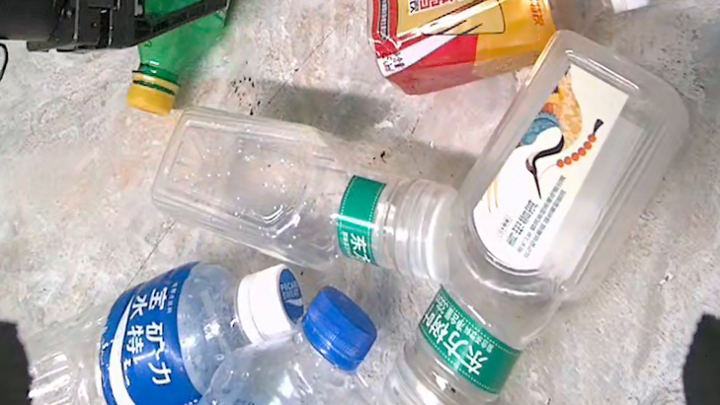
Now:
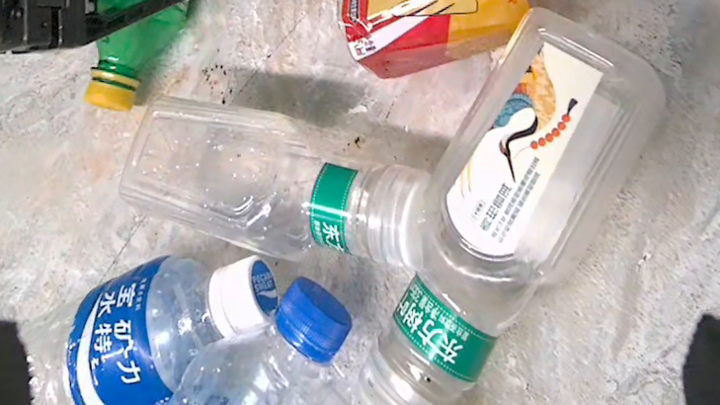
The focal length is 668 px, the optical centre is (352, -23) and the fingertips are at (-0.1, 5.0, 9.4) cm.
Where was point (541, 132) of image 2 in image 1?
[567, 151]
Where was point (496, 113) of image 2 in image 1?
[522, 131]
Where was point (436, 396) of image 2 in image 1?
out of view
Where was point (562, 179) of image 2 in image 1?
[587, 197]
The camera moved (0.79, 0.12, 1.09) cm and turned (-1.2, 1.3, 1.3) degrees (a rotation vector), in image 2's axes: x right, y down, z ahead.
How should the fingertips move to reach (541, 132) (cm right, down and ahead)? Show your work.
Match in image 1: (567, 151)
Lens distortion: small
Without the rotation = (567, 151) rotated by (1.2, -1.3, -1.3) degrees = (553, 130)
Disparity in x = 553 − 541 = 12 px
Pixels from centre = 553 − 352 = 201 px
Depth = (focal length × move right − pixels from centre × move ahead) / disparity = (668 × 0.79 − 201 × 1.09) / 12 = (527.72 − 219.09) / 12 = 308.63 / 12 = 25.7 cm
Right of the camera ≈ 7.3 cm
Down from the camera ≈ 5.6 cm
Offset = (right, down, depth) − fingertips = (7.3, 5.6, 25.7) − (-0.1, 5.0, 9.4) = (7.4, 0.6, 16.3) cm
Between the fingers? no
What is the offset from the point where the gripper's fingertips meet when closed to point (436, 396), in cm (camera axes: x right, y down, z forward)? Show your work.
Match in image 1: out of view, so can't triangulate
Depth by eye ≈ 25.2 cm
Right of the camera ≈ 3.1 cm
Down from the camera ≈ 14.8 cm
Offset = (right, down, depth) − fingertips = (3.1, 14.8, 25.2) − (-0.1, 5.0, 9.4) = (3.2, 9.8, 15.8) cm
Between the fingers? no
